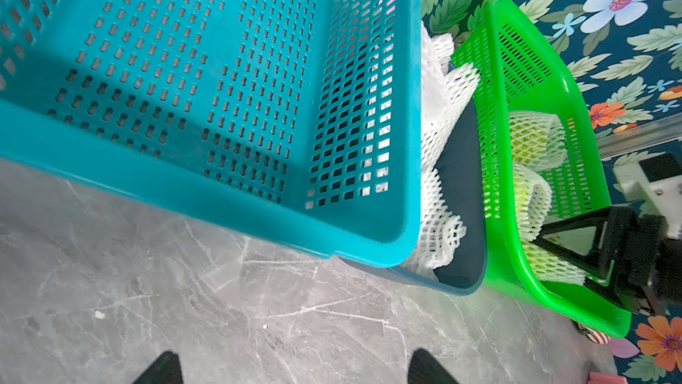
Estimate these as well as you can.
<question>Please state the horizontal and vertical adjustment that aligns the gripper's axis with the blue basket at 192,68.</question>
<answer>0.09 meters left, 0.07 meters up</answer>
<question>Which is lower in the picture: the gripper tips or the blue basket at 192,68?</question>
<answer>the gripper tips</answer>
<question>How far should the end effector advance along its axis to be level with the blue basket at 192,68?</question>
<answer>~0.20 meters</answer>
